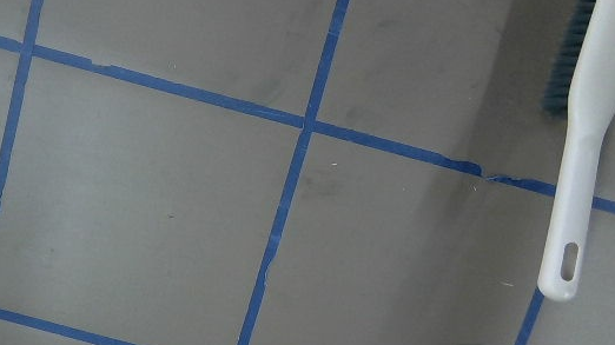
How long does the handle measure from end to end?
(A) 12.2 centimeters
(B) 6.1 centimeters
A
